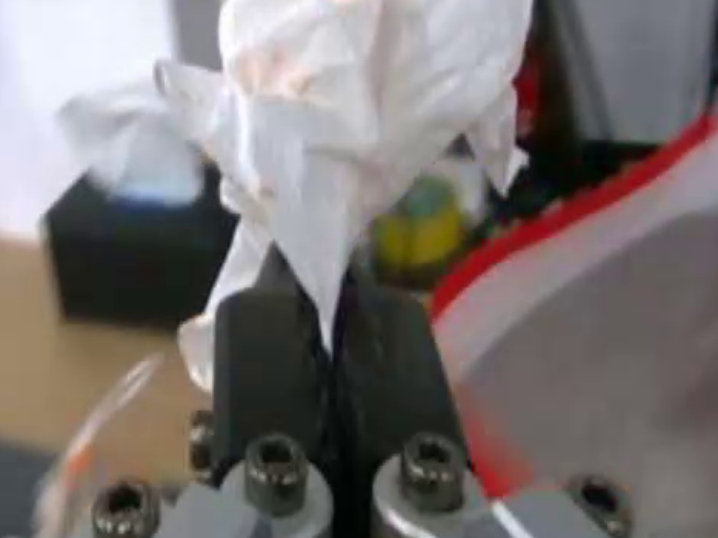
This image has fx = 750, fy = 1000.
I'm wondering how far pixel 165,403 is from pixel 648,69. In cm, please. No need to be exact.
261
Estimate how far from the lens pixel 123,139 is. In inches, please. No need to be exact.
29
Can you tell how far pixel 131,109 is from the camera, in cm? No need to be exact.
72
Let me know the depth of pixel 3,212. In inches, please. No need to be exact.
36
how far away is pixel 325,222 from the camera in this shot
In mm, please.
126
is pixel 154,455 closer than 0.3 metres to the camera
Nope.
